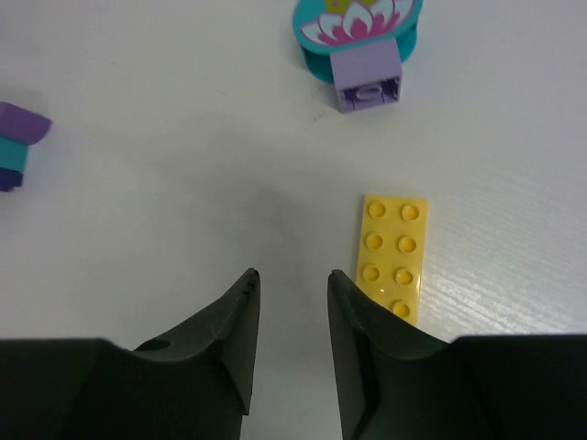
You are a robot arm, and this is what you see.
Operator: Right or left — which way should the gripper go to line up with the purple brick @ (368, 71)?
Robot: Right.
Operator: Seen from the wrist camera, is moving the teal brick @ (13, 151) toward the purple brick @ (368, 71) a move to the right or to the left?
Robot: Right.
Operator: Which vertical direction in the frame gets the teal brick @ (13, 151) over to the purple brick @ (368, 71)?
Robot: Up.
